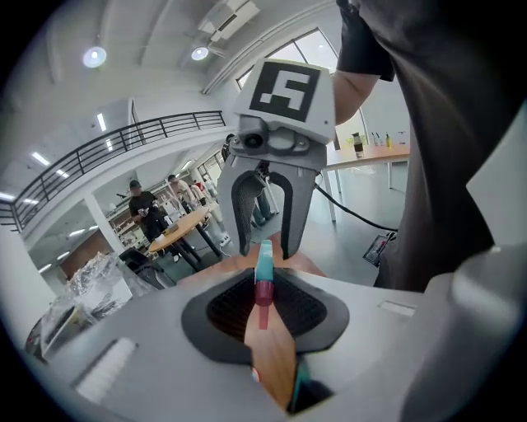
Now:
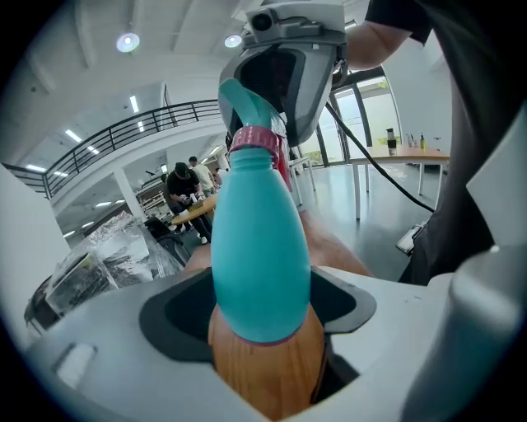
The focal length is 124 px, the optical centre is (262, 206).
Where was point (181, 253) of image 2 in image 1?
[163, 281]
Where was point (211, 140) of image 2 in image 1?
[182, 155]
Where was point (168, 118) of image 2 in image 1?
[136, 136]
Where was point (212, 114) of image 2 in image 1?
[181, 129]
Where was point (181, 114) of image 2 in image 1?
[149, 131]
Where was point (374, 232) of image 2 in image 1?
[351, 232]
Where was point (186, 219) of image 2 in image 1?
[165, 245]
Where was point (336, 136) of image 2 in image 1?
hidden
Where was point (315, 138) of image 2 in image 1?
hidden
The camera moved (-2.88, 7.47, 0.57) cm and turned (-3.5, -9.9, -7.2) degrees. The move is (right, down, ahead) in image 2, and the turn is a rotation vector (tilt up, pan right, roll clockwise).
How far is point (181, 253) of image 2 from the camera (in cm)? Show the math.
Same point in image 1: (163, 281)
Lens distortion: too large to triangulate
Depth by eye ≈ 119.3 cm
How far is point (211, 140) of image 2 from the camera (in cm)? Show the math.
Same point in image 1: (182, 155)
Lens distortion: too large to triangulate
Depth by eye ≈ 369.8 cm
